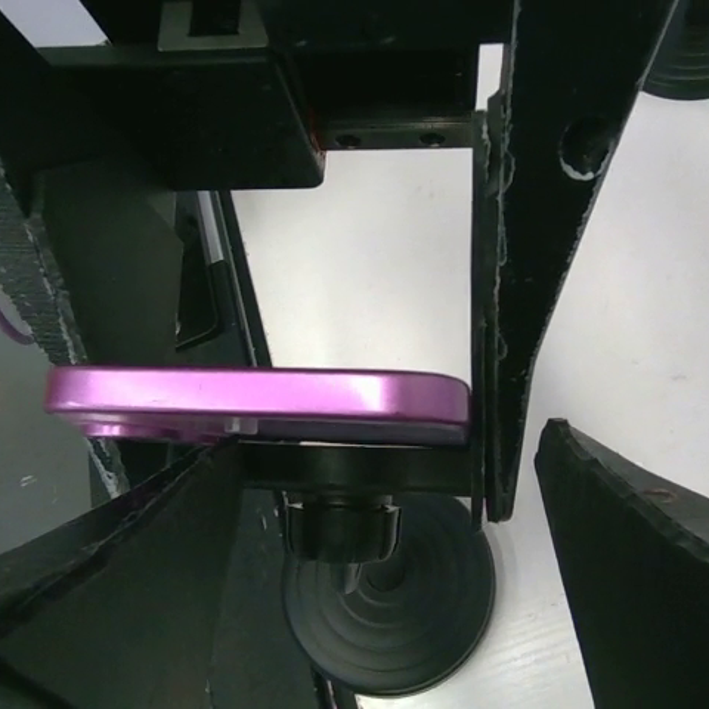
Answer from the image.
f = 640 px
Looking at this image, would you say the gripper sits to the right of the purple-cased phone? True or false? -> true
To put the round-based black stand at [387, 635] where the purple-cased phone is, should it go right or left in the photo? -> left
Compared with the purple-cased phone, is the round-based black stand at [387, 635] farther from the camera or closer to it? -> farther
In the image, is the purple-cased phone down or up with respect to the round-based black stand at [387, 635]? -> up
